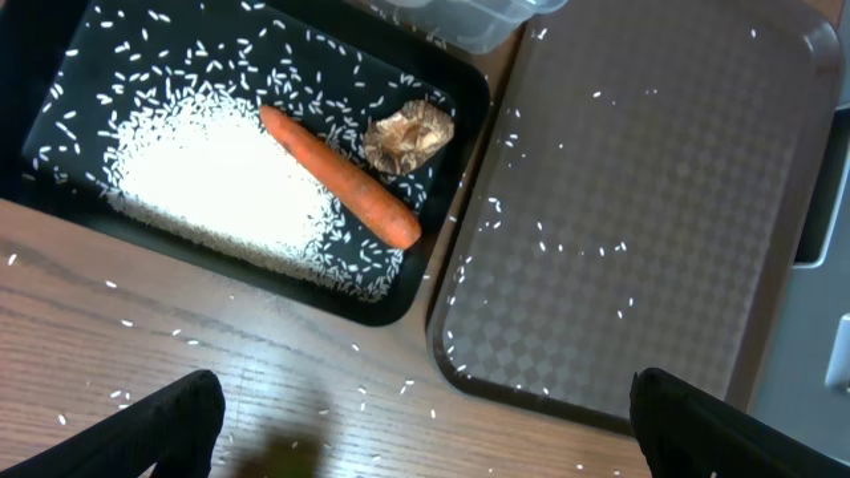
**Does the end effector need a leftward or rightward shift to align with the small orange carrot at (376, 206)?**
Left.

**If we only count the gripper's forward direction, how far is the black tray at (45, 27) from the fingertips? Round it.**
Approx. 21 cm.

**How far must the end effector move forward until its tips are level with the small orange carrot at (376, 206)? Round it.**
Approx. 20 cm.

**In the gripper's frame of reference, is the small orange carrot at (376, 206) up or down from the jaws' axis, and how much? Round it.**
3 cm down.

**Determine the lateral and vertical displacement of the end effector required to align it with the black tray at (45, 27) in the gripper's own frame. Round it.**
23 cm left, 7 cm up.

